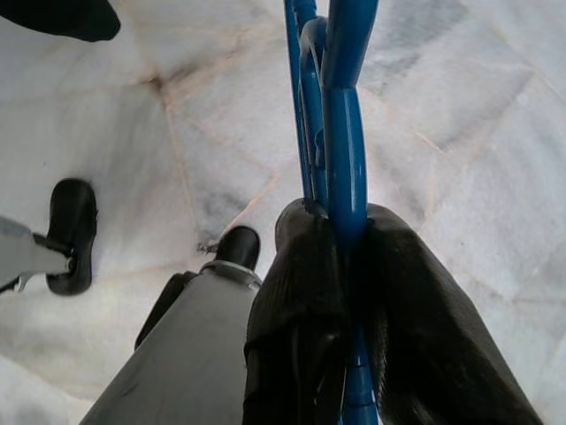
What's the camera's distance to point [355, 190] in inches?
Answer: Its depth is about 3.0 inches.
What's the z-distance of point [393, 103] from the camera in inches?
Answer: I'd estimate 26.1 inches.
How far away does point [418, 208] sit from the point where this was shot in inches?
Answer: 26.7 inches from the camera.
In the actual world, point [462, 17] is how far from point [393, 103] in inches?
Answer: It's about 8.5 inches.
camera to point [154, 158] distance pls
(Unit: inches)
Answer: About 24.5 inches from the camera.
